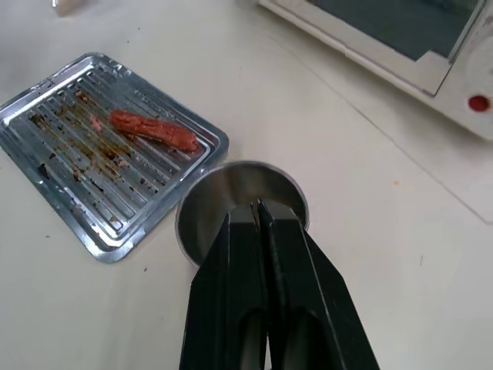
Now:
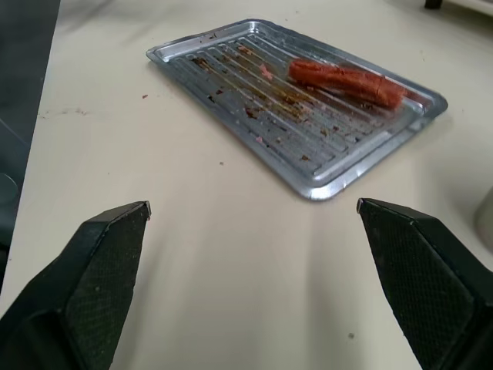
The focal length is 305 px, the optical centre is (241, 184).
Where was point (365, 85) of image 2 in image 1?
[161, 136]
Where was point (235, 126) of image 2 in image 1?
[60, 195]
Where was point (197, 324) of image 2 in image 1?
out of view
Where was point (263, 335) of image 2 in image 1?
out of view
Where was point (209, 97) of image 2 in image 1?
[41, 165]
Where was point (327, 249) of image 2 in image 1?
[118, 299]
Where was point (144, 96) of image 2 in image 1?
out of view
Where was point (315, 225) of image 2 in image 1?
[113, 279]
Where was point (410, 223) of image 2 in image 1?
on the gripper
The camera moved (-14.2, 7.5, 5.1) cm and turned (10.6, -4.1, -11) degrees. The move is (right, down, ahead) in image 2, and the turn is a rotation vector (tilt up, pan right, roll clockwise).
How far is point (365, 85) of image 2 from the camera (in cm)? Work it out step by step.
Same point in image 1: (161, 136)
Lens distortion: small
Without the rotation = (161, 136) rotated by (-10.6, 4.1, 11) degrees = (190, 181)
Disparity in x = 190 - 365 = -175 px
Pixels from centre = 190 - 241 = -51 px
Depth = (focal length * move right - pixels from centre * move ahead) / disparity = (305 * (-14.2) - (-51) * 5.1) / (-175) = (-4331 - (-260.1)) / (-175) = -4070.9 / (-175) = 23.3 cm
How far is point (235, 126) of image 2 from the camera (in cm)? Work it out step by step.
Same point in image 1: (60, 195)
Lens distortion: small
Without the rotation = (60, 195) rotated by (-10.6, 4.1, 11) degrees = (82, 218)
Disparity in x = 82 - 235 = -153 px
Pixels from centre = 82 - 241 = -159 px
Depth = (focal length * move right - pixels from centre * move ahead) / disparity = (305 * (-14.2) - (-159) * 5.1) / (-153) = (-4331 - (-810.9)) / (-153) = -3520.1 / (-153) = 23.0 cm
